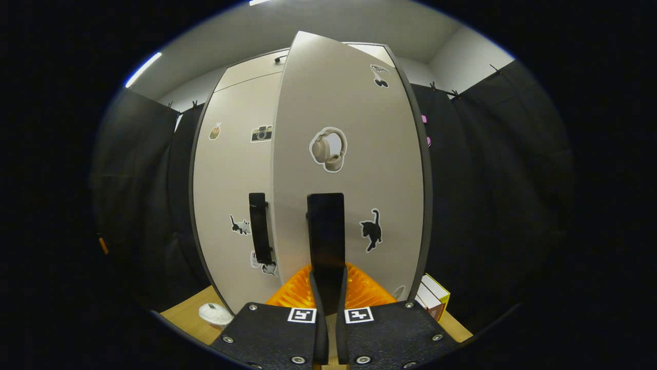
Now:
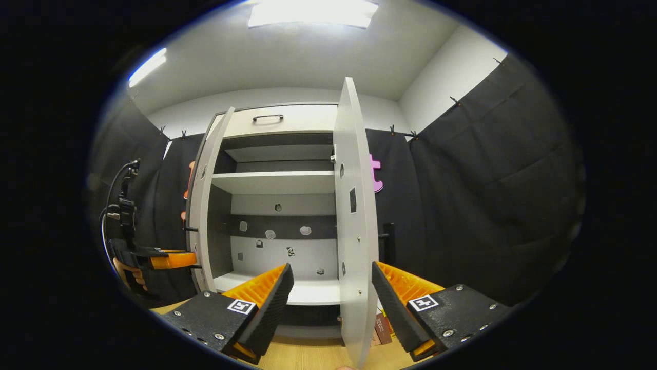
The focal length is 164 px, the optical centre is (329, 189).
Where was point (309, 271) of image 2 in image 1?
hidden
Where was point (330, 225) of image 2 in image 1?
hidden
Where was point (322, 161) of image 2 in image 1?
hidden
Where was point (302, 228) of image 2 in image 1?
hidden
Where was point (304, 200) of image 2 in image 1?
hidden
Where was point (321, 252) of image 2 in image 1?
hidden
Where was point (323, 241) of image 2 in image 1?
hidden
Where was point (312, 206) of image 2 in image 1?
hidden
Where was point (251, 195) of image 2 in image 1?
hidden
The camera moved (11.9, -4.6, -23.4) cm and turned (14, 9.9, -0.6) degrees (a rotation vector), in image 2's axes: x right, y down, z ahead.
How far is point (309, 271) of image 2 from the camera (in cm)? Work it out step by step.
In image 1: hidden, so can't triangulate
Estimated depth ≈ 76.8 cm
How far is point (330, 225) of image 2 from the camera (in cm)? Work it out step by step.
In image 1: hidden, so can't triangulate
Estimated depth ≈ 85.0 cm
